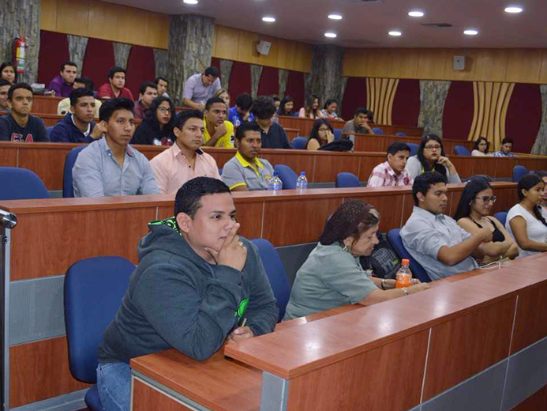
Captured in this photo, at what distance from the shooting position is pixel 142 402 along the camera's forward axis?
184 cm

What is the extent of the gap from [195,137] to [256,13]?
826 centimetres

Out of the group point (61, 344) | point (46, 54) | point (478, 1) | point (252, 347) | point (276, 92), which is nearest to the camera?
point (252, 347)

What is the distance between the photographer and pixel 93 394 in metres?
2.21

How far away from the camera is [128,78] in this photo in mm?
13202

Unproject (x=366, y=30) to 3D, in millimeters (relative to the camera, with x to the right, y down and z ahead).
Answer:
(1896, -3566, 13236)

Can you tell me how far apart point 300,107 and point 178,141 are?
1253cm

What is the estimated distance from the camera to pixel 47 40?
11.8 meters

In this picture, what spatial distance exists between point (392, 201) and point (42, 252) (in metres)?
3.04

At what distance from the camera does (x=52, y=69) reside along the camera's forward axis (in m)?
11.9

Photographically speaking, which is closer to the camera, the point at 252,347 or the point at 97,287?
the point at 252,347

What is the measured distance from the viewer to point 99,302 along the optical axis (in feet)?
7.69

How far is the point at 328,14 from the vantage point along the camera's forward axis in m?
11.6

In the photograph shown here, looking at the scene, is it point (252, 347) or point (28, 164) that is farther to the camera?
point (28, 164)

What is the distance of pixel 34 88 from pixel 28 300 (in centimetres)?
698

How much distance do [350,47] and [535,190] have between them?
40.1 ft

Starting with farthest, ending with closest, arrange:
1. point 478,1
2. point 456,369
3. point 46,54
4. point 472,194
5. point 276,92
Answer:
point 276,92 > point 46,54 > point 478,1 > point 472,194 > point 456,369

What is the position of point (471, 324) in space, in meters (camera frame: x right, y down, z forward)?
(0.71, 0.42, 2.33)

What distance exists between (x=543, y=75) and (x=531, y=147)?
1538 mm

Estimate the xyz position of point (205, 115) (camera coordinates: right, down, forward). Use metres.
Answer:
(-0.70, -0.92, 6.57)

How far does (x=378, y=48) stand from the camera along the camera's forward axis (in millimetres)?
16397

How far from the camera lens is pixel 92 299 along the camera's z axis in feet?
7.63

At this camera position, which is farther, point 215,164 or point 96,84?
point 96,84
